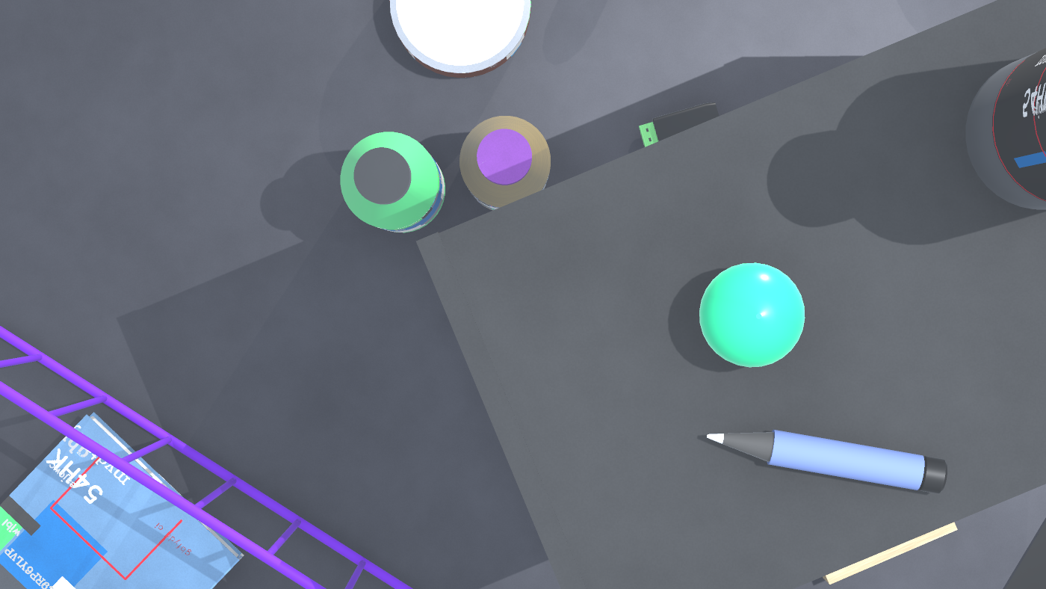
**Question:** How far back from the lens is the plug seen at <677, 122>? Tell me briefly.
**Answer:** The plug seen at <677, 122> is at a depth of 110.6cm.

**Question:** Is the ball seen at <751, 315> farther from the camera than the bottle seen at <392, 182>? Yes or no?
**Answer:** No.

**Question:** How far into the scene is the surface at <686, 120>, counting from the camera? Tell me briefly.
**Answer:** The depth of the surface at <686, 120> is 110.6cm.

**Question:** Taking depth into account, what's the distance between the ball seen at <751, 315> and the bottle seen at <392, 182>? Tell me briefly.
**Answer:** The 3D distance between the ball seen at <751, 315> and the bottle seen at <392, 182> comes to 33.6cm.

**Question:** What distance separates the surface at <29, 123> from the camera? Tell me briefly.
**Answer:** Along the camera's viewing axis, the surface at <29, 123> is 111.6cm out.

